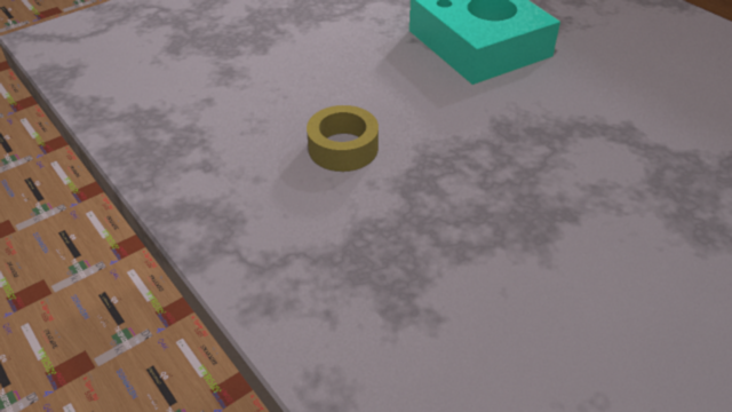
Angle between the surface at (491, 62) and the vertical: 0°
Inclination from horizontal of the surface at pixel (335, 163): 90°
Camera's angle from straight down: 45°
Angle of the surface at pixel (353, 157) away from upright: 0°
